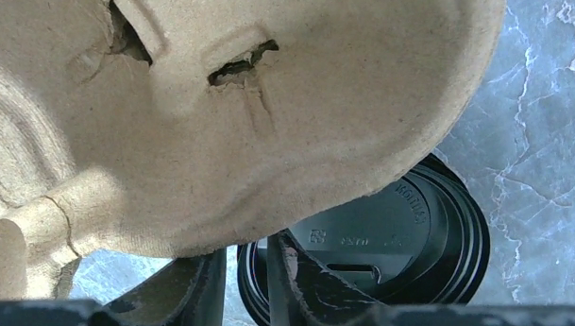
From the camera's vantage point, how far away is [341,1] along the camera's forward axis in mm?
99

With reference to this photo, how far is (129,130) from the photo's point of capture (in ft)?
0.343

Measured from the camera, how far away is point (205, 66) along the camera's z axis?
0.116 metres

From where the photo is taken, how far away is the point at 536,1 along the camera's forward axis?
0.163 m

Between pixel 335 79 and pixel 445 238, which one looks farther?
pixel 445 238

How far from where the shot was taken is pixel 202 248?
9.7 centimetres

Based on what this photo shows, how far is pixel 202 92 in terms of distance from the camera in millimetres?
120

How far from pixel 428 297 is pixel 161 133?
123 millimetres

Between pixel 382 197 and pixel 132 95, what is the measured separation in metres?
0.096

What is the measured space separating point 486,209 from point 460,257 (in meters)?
0.058

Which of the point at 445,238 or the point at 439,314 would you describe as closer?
the point at 439,314

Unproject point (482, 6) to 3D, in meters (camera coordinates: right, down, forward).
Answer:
(0.035, -0.028, 0.077)

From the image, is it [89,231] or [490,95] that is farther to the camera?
[490,95]

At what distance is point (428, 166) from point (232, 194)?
0.260 feet

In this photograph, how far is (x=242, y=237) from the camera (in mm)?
97

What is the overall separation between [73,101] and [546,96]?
0.604 ft

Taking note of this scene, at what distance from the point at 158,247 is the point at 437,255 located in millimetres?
116

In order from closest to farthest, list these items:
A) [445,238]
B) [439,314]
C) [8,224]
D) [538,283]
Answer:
[439,314], [8,224], [445,238], [538,283]

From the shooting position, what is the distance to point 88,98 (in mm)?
90

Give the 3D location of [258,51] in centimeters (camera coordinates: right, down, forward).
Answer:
(-0.9, -3.2, 11.7)

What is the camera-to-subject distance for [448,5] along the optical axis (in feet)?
0.257

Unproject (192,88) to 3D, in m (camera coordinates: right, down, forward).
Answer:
(-0.028, -0.022, 0.119)

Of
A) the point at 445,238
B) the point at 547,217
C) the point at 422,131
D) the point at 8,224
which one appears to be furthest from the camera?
the point at 547,217
